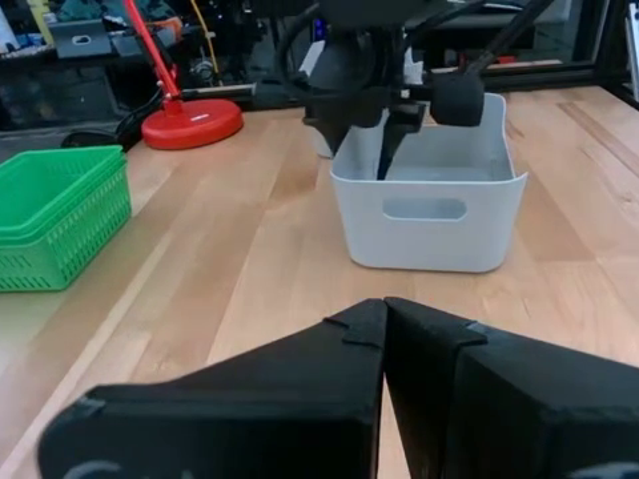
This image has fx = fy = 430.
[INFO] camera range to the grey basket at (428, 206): 32.4 centimetres
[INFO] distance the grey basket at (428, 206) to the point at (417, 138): 15.1 centimetres
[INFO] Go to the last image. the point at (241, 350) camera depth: 30.3 centimetres
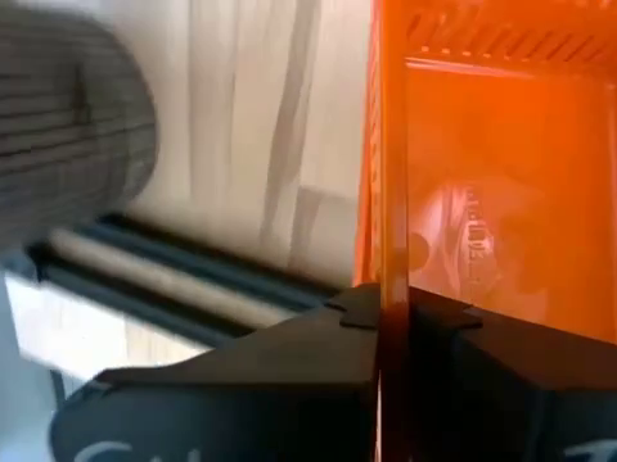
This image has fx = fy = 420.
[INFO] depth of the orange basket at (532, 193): 18.5 centimetres
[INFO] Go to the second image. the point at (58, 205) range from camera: 22.4 centimetres
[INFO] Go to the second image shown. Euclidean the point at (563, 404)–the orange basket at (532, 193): 17.1 centimetres
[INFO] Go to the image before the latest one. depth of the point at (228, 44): 262.6 centimetres
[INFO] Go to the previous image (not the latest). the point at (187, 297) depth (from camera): 35.6 centimetres
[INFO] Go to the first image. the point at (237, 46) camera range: 263.3 centimetres
